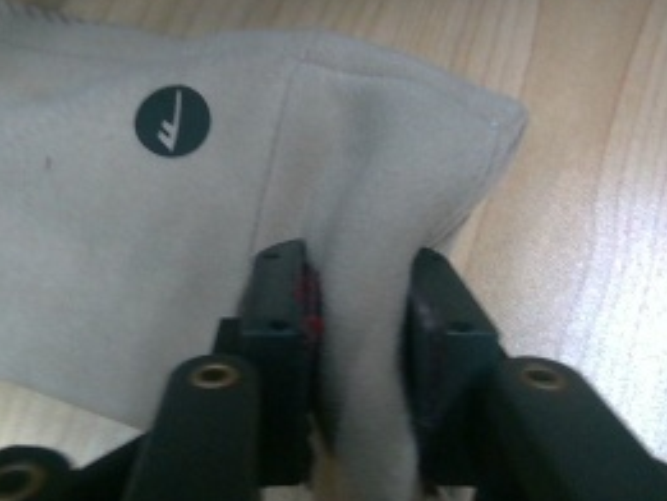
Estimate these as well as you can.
At what distance from the camera does pixel 108,37 appear? Tell me briefly.
Answer:
Roughly 5.3 in from the viewpoint.
For this image, is the camera closer to pixel 169,62 or not, when compared with pixel 451,433?
Answer:
no
Please determine how far apart pixel 341,228 and the round dark logo at 172,121 are. Tell me briefly. Answer "n/a" if you can't see it.
Answer:
Best guess: 1.8 in.
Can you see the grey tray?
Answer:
no
